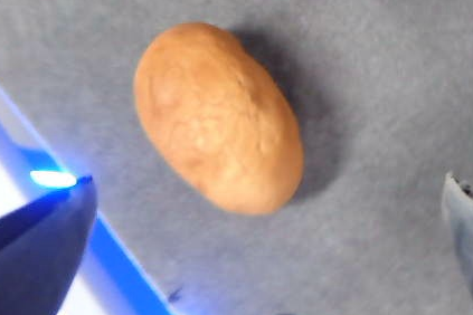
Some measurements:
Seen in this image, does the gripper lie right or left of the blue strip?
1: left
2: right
2
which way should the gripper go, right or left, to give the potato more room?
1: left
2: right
2
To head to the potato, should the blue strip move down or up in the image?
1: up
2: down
1
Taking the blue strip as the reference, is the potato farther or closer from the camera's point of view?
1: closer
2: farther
2
